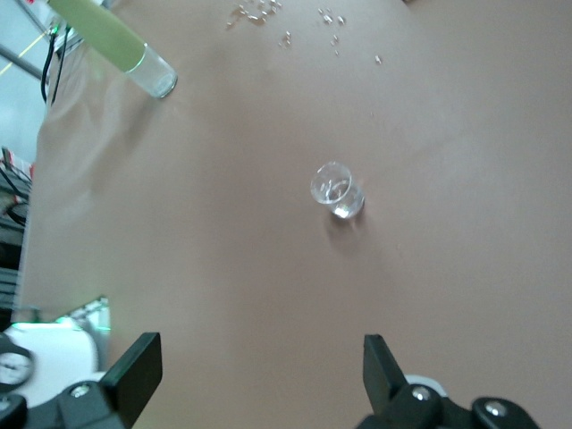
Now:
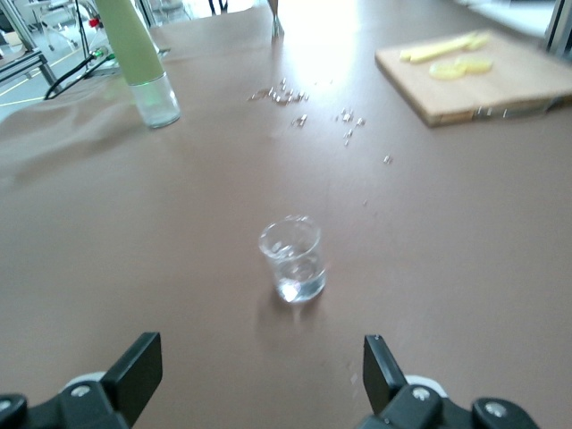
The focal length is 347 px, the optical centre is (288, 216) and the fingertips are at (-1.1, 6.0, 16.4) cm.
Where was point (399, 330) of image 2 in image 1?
[429, 213]
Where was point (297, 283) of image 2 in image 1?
[346, 206]
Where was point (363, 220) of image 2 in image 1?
[375, 130]
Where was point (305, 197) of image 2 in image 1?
[322, 125]
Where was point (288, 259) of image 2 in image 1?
[337, 201]
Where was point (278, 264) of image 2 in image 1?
[332, 205]
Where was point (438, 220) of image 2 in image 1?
[434, 109]
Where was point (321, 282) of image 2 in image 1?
[361, 197]
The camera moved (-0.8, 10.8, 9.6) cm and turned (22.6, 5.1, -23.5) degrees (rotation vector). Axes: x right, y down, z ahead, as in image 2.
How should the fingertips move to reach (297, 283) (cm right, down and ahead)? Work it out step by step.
Match in image 1: (346, 206)
Lens distortion: small
With the camera's turn undone = (346, 206) rotated by (-22.6, -5.1, 23.5) degrees = (288, 364)
Parallax in y = 364 - 283 = 81 px
Pixels from centre = 364 - 216 = 148 px
Depth = (focal length * move down - pixels from centre * move ahead) / parallax = (347 * 10.8 - 148 * 9.6) / 81 = (3747.6 - 1420.8) / 81 = 2326.8 / 81 = 28.7 cm
Right of the camera = (x - centre x) * depth / focal length = (297 - 288) * 28.7 / 347 = 0.7 cm
Down from the camera = (y - centre y) * depth / focal length = (283 - 216) * 28.7 / 347 = 5.5 cm
From the fingertips = (right, down, depth) - fingertips = (0.7, 5.5, 28.7) - (-1.1, 6.0, 16.4) = (1.8, -0.5, 12.3) cm
Would closing now pinch that exact spot? no
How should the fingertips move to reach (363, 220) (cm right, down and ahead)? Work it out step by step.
Match in image 1: (375, 130)
Lens distortion: small
With the camera's turn undone = (375, 130) rotated by (-22.6, -5.1, 23.5) degrees = (342, 300)
Parallax in y = 300 - 220 = 80 px
Pixels from centre = 300 - 216 = 84 px
Depth = (focal length * move down - pixels from centre * move ahead) / parallax = (347 * 10.8 - 84 * 9.6) / 80 = (3747.6 - 806.4) / 80 = 2941.2 / 80 = 36.8 cm
Right of the camera = (x - centre x) * depth / focal length = (363 - 288) * 36.8 / 347 = 8.0 cm
Down from the camera = (y - centre y) * depth / focal length = (220 - 216) * 36.8 / 347 = 0.4 cm
From the fingertips = (right, down, depth) - fingertips = (8.0, 0.4, 36.8) - (-1.1, 6.0, 16.4) = (9.1, -5.6, 20.4) cm
Would closing now pinch that exact spot? no
